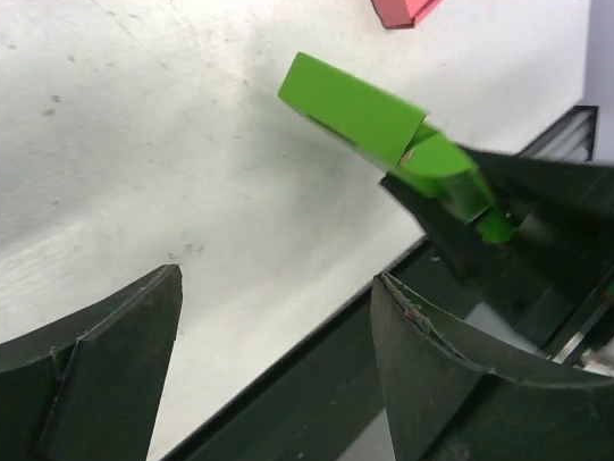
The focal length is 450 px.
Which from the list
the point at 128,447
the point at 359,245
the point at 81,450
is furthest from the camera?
the point at 359,245

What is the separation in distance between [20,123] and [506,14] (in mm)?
459

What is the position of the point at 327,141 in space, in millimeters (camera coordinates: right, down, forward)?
(14, -63, 316)

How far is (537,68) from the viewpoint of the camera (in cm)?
53.6

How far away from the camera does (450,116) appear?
42.4 cm

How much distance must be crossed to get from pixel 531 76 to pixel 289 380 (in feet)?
1.468

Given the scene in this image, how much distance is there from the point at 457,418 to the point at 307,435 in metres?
0.333

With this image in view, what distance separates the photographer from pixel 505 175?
0.674 feet

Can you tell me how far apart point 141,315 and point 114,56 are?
15.0cm

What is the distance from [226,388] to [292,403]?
2.80 inches

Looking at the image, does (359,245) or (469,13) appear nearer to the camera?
(359,245)

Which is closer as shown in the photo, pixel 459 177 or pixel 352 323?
pixel 459 177

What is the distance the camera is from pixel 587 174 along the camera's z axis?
0.180 m

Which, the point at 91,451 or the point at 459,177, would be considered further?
the point at 459,177

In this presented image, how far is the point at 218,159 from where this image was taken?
10.14 inches

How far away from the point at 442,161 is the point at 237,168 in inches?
5.17

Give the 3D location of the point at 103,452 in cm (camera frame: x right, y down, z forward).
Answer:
(-4.2, 4.5, 8.9)

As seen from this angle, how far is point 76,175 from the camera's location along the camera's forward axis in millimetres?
205

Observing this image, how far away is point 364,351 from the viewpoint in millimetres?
406

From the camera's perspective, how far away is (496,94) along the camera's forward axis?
1.573 feet

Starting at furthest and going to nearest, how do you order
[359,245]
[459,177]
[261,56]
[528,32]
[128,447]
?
[528,32] → [359,245] → [261,56] → [459,177] → [128,447]

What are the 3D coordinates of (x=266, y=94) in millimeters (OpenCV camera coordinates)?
(-25, -83, 271)

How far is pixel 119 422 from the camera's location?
0.317 feet
